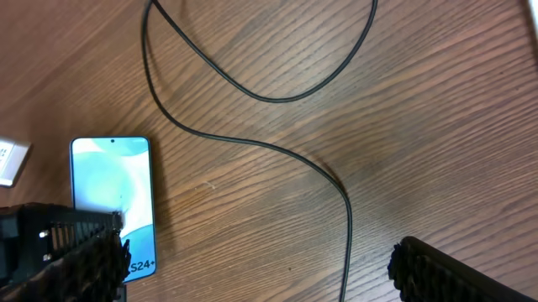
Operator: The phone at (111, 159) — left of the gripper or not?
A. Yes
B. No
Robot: A
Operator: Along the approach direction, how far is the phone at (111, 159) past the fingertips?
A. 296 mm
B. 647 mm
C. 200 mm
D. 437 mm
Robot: C
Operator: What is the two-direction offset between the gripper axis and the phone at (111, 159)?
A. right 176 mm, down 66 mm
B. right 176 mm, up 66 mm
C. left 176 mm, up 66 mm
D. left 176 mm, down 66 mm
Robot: D
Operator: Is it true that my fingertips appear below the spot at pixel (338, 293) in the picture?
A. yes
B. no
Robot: B
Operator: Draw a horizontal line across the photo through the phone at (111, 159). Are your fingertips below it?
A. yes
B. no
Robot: A
